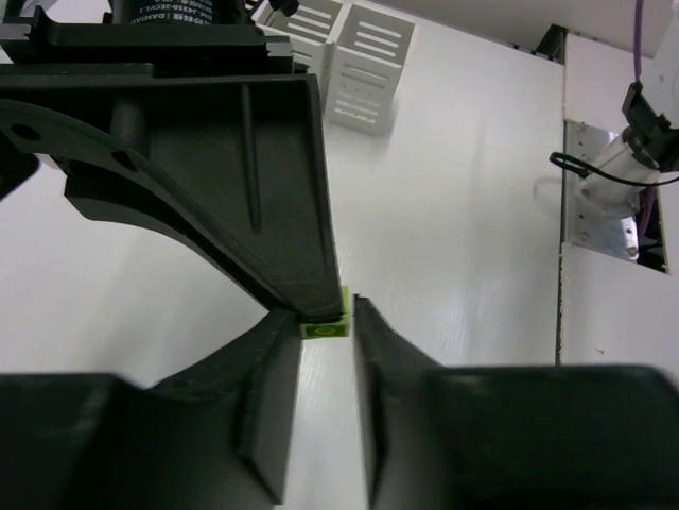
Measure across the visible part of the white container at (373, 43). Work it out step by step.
Real size ≈ 7.1 cm
Opposite edges: (334, 60), (399, 78)
Size in pixels = √((399 - 334)² + (78 - 60)²) = 67 px
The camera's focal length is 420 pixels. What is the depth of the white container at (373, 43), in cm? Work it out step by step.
Depth = focal length · real size / size in pixels = 420 · 7.1 / 67 = 44.5 cm
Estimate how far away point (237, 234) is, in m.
0.130
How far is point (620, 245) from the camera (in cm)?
48.9
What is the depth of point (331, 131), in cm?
50.9
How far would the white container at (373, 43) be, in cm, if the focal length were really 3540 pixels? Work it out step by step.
Depth = focal length · real size / size in pixels = 3540 · 7.1 / 67 = 375.1 cm
